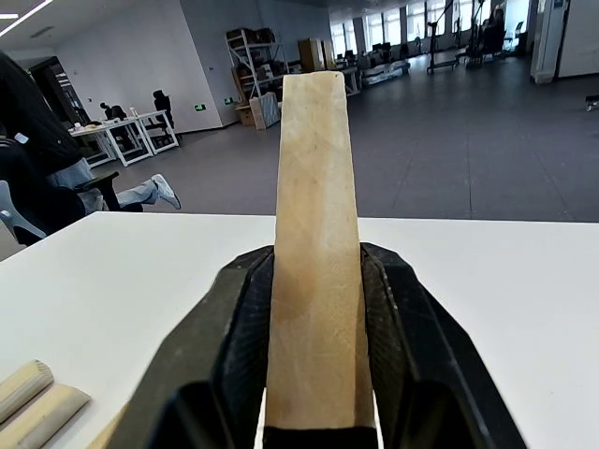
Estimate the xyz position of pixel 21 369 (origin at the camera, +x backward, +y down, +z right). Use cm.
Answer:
(-31.6, 15.0, -32.8)

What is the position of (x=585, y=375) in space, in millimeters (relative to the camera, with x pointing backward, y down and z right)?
(-214, 107, 211)

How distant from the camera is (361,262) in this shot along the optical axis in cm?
8.8

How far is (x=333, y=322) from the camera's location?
0.080 metres

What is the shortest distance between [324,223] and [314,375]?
0.151 feet

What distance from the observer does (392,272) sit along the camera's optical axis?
2.85 inches

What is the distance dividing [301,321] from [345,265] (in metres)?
0.021

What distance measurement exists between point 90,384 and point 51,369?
0.073 metres

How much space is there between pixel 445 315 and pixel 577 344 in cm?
27.1

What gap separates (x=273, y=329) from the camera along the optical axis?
8.0 cm

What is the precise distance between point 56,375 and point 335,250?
40.9cm

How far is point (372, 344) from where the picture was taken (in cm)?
7.4

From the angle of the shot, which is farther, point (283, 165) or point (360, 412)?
point (283, 165)

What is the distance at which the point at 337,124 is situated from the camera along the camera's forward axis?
0.114 meters

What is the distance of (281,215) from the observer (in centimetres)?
9.8

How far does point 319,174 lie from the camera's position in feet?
0.342

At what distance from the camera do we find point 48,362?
342 mm

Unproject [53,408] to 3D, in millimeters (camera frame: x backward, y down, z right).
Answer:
(-261, 159, -240)

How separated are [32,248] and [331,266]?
0.891 m
